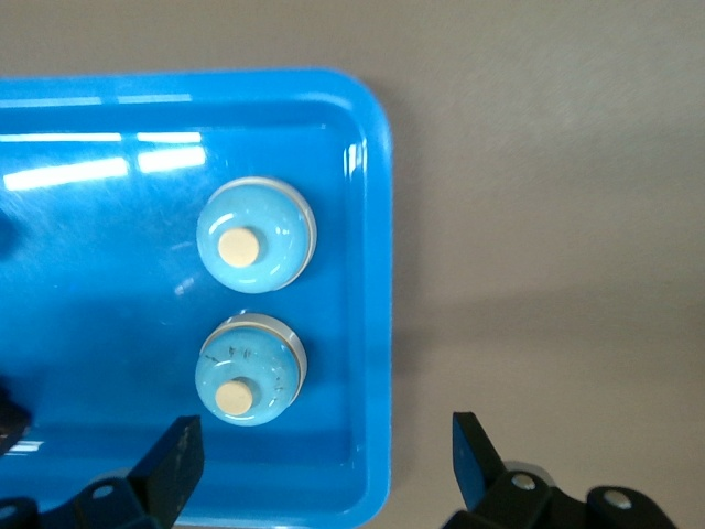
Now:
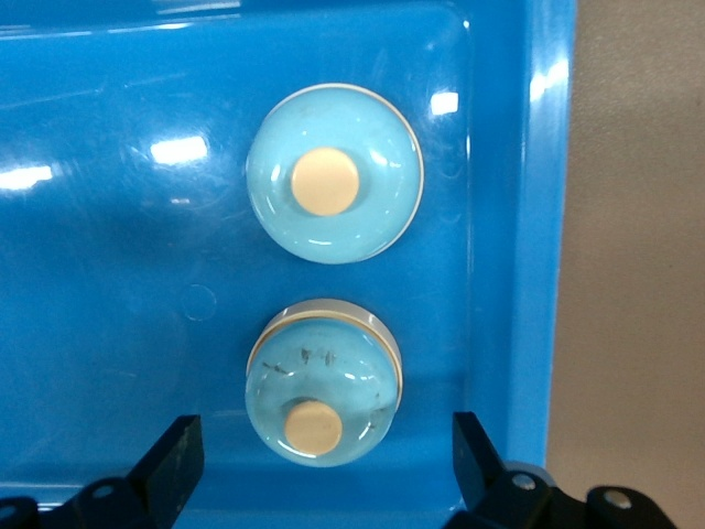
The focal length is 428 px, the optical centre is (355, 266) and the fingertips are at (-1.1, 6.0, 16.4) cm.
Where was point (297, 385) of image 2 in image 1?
[226, 370]
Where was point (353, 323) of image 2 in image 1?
[267, 330]
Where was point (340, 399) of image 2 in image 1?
[252, 380]
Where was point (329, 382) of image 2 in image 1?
[245, 369]
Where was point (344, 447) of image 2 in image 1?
[255, 411]
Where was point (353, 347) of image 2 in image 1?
[263, 346]
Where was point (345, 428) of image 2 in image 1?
[254, 398]
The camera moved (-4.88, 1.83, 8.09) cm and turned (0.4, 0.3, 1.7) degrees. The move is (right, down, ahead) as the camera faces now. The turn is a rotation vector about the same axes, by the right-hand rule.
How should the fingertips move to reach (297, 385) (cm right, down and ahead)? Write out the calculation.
Same point in image 1: (226, 370)
Lens distortion: small
With the camera's turn undone = (226, 370) rotated by (-0.4, -0.3, -1.7) degrees = (227, 377)
Disparity in x = 227 − 297 = -70 px
Pixels from centre = 227 − 355 = -128 px
Depth = (focal length × move right − pixels from centre × move ahead) ÷ disparity = (428 × (-4.88) − (-128) × 8.09) ÷ (-70) = (-2088.64 − (-1035.52)) ÷ (-70) = -1053.12 ÷ (-70) = 15.0 cm
Right of the camera = (x − centre x) × depth ÷ focal length = (297 − 355) × 15.0 ÷ 428 = -2.0 cm
Down from the camera = (y − centre y) × depth ÷ focal length = (385 − 266) × 15.0 ÷ 428 = 4.2 cm
Offset = (right, down, depth) − fingertips = (-2.0, 4.2, 15.0) − (-1.1, 6.0, 16.4) = (-0.9, -1.8, -1.4) cm
Between the fingers? no
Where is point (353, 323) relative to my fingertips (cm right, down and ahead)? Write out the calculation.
Same point in image 1: (267, 330)
Lens distortion: small
With the camera's turn undone = (267, 330) rotated by (-0.4, -0.3, -1.7) degrees = (267, 336)
Disparity in x = 267 − 353 = -86 px
Pixels from centre = 267 − 355 = -88 px
Depth = (focal length × move right − pixels from centre × move ahead) ÷ disparity = (428 × (-4.88) − (-88) × 8.09) ÷ (-86) = (-2088.64 − (-711.92)) ÷ (-86) = -1376.72 ÷ (-86) = 16.0 cm
Right of the camera = (x − centre x) × depth ÷ focal length = (353 − 355) × 16.0 ÷ 428 = -0.1 cm
Down from the camera = (y − centre y) × depth ÷ focal length = (323 − 266) × 16.0 ÷ 428 = 2.1 cm
Offset = (right, down, depth) − fingertips = (-0.1, 2.1, 16.0) − (-1.1, 6.0, 16.4) = (1.0, -3.9, -0.4) cm
Between the fingers? no
